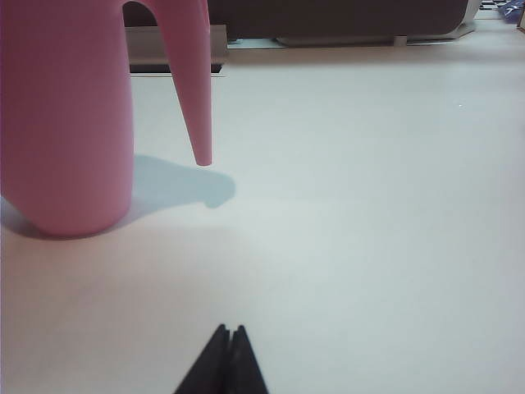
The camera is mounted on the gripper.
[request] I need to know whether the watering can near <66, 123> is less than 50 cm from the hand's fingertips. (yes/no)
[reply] Yes
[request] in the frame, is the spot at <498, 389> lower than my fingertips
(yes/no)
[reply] Yes
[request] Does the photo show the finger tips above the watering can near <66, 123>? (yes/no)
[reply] No
